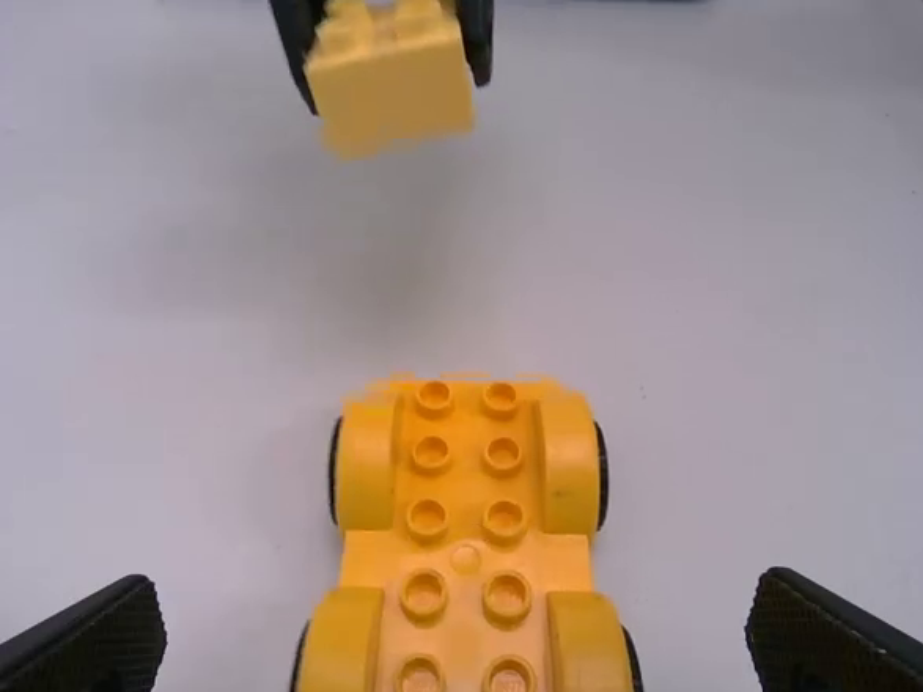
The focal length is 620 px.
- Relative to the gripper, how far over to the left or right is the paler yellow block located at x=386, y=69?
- Left by 14 mm.
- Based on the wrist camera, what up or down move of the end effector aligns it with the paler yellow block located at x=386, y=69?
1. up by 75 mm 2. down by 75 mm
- 1.
